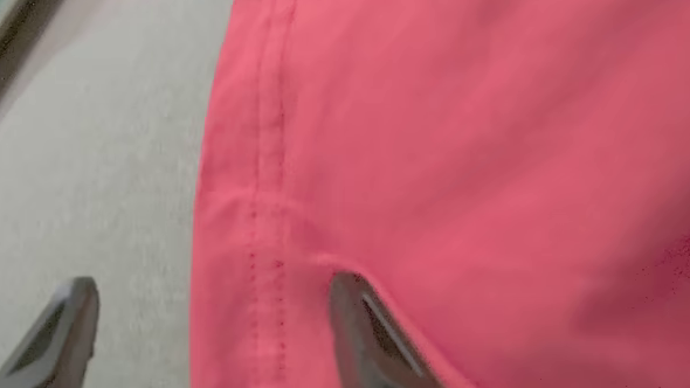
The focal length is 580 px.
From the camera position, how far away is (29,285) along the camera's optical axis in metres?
0.246

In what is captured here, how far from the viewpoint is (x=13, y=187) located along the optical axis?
33.2 cm

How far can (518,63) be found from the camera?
0.336ft

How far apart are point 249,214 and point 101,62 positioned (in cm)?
31.6

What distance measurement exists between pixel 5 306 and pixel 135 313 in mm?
106

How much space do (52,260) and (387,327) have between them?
8.33 inches

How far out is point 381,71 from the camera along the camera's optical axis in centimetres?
11.4

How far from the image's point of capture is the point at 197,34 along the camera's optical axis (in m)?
0.305

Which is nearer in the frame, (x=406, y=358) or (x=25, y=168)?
(x=406, y=358)

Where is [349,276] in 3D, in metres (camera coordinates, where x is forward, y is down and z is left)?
(0.102, 0.014, -0.001)

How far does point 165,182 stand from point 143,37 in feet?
0.541

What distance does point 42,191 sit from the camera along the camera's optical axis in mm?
300

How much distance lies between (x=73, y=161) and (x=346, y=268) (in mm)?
246

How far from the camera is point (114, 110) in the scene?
30.6 centimetres

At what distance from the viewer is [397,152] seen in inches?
4.25

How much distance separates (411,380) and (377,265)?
0.026m

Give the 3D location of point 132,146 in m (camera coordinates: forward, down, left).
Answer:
(0.265, -0.024, 0.100)

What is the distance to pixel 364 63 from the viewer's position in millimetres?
116

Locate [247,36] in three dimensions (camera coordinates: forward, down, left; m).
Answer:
(0.132, -0.035, 0.022)
